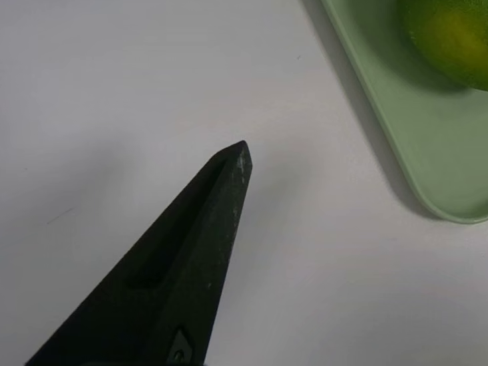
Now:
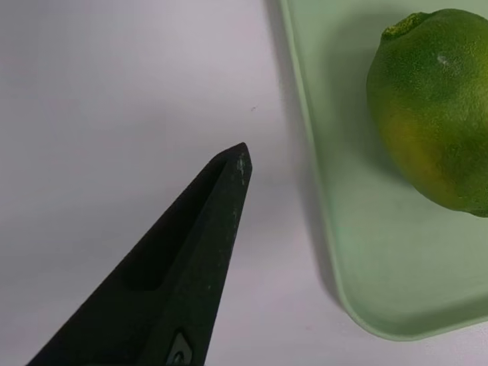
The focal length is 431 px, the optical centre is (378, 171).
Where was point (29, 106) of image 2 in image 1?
[100, 93]
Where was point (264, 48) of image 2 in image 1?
[294, 2]
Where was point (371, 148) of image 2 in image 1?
[404, 68]
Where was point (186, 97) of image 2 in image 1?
[238, 57]
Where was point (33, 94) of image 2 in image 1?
[101, 81]
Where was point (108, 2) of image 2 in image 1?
out of view
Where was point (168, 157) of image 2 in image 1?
[236, 113]
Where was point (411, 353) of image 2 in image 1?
[483, 239]
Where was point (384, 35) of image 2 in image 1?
out of view
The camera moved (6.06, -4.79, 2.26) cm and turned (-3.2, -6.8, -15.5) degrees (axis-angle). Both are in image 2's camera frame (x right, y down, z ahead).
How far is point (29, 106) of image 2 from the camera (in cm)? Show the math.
In image 1: (100, 93)
Lens distortion: too large to triangulate
Depth: about 18.0 cm
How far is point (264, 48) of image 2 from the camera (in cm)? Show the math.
In image 1: (294, 2)
Lens distortion: small
With the camera's turn undone = (294, 2) rotated by (3.2, 6.8, 15.5) degrees = (396, -34)
Disparity in x = 396 - 264 = 132 px
Pixels from centre = 396 - 378 = 18 px
Depth = (focal length * move right - pixels from centre * move ahead) / disparity = (431 * 6.06 - 18 * 2.26) / 132 = (2611.86 - 40.68) / 132 = 2571.18 / 132 = 19.5 cm
